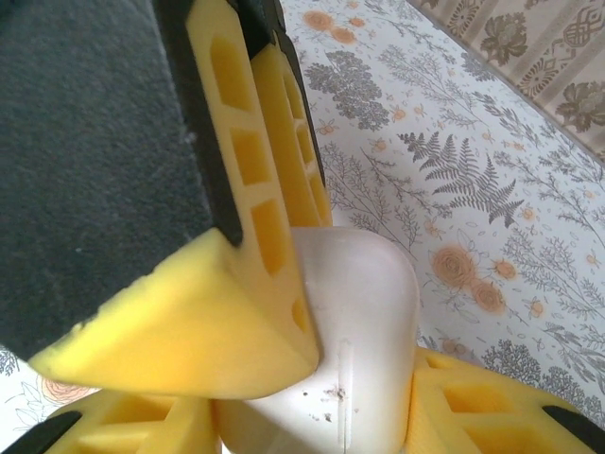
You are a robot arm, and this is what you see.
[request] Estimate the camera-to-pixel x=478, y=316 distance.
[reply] Roughly 34.3 cm
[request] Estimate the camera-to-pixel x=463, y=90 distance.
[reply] Roughly 48.1 cm
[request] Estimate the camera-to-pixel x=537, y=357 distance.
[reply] Roughly 33.5 cm
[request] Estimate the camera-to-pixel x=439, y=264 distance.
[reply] Roughly 36.1 cm
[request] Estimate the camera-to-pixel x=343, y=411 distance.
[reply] Roughly 6.6 cm
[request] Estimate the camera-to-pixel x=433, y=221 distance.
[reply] Roughly 38.2 cm
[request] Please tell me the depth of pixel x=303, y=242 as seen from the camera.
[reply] Roughly 6.7 cm
